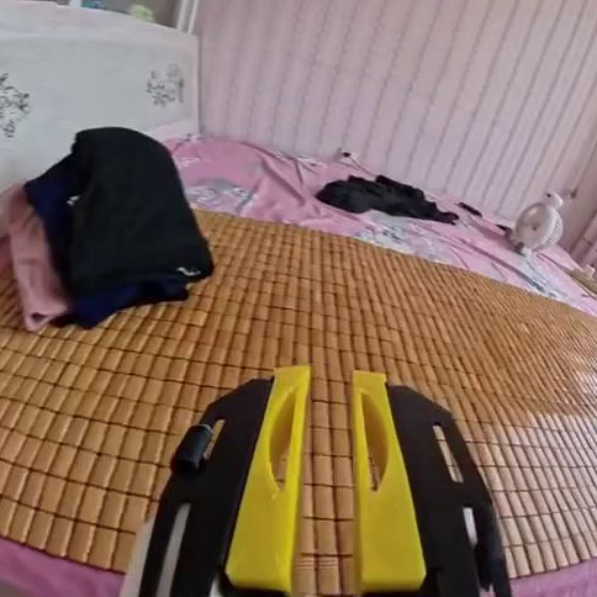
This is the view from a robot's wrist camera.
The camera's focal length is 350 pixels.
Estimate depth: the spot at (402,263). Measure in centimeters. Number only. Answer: 96.2
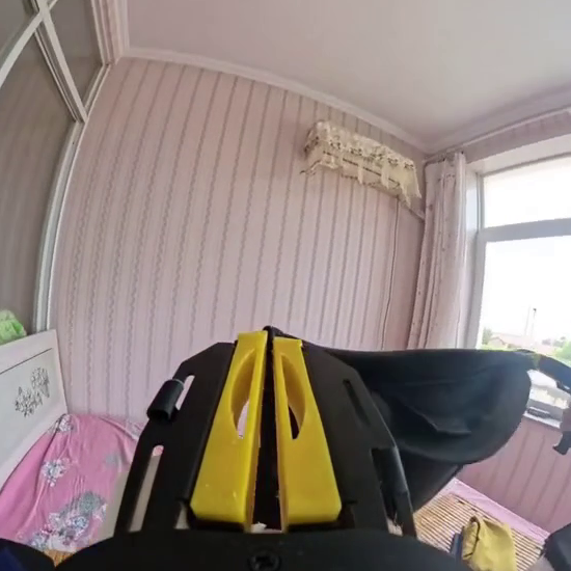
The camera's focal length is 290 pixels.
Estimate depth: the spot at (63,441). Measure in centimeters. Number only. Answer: 118.3
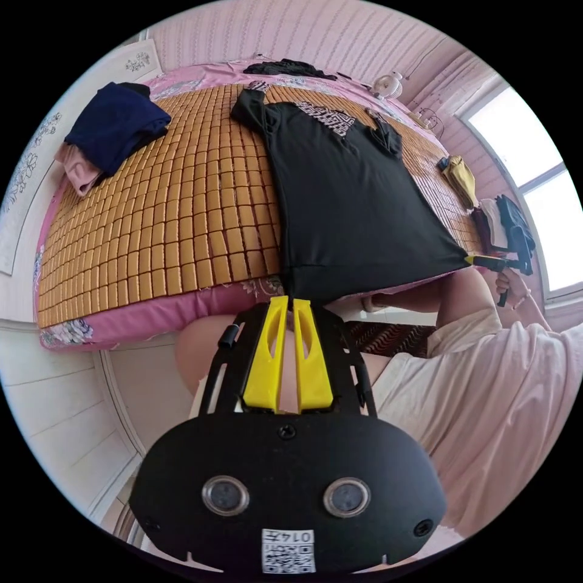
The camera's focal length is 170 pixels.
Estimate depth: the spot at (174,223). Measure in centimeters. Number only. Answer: 22.6
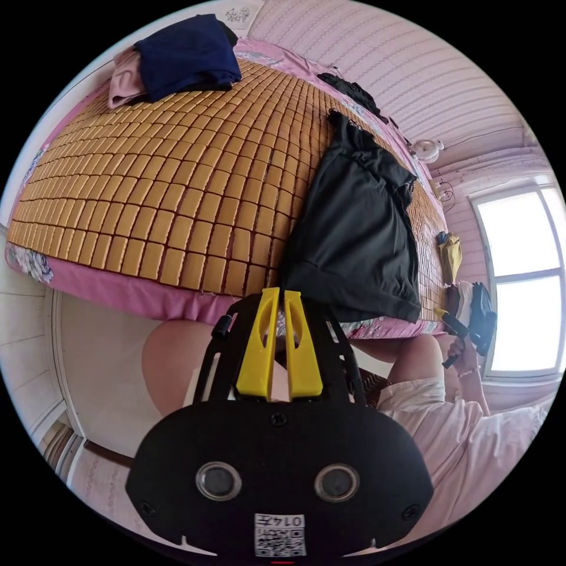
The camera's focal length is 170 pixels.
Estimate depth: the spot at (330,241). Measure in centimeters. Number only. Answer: 26.0
